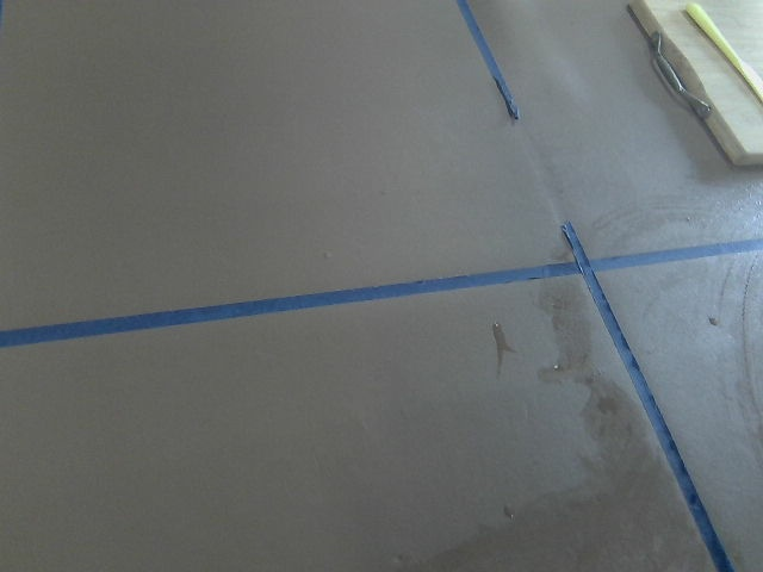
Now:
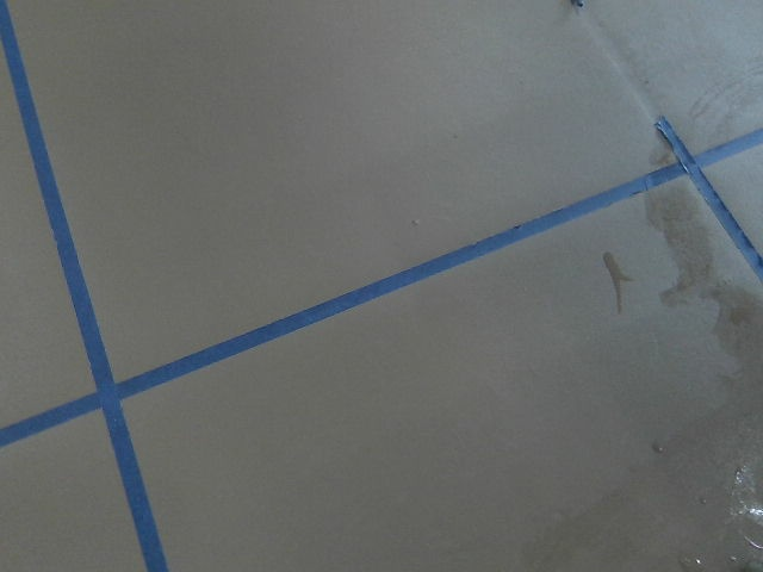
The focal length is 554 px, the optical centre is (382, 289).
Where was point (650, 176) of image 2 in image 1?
[548, 268]
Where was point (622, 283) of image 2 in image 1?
[505, 352]
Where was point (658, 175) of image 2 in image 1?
[556, 268]
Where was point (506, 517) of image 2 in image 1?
[342, 552]
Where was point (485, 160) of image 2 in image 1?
[404, 219]
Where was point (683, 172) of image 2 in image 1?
[578, 271]
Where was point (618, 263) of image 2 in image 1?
[504, 334]
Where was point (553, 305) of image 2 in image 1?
[437, 357]
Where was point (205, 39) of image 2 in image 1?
[179, 61]
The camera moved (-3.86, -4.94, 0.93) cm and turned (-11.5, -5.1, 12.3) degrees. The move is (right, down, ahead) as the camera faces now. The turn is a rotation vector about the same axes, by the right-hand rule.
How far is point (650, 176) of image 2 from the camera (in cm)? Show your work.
In image 1: (548, 268)
Lens distortion: small
With the camera's turn undone = (548, 268) rotated by (11.5, 5.1, -12.3) degrees = (589, 109)
Disparity in y = 109 - 176 = -67 px
Pixels from centre = 109 - 289 = -180 px
Depth = (focal length * move down - pixels from centre * move ahead) / disparity = (554 * (-4.94) - (-180) * 0.93) / (-67) = (-2736.76 - (-167.4)) / (-67) = -2569.36 / (-67) = 38.3 cm
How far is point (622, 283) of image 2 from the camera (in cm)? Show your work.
In image 1: (505, 352)
Lens distortion: small
With the camera's turn undone = (505, 352) rotated by (11.5, 5.1, -12.3) degrees = (557, 208)
Disparity in y = 208 - 283 = -75 px
Pixels from centre = 208 - 289 = -81 px
Depth = (focal length * move down - pixels from centre * move ahead) / disparity = (554 * (-4.94) - (-81) * 0.93) / (-75) = (-2736.76 - (-75.33)) / (-75) = -2661.43 / (-75) = 35.5 cm
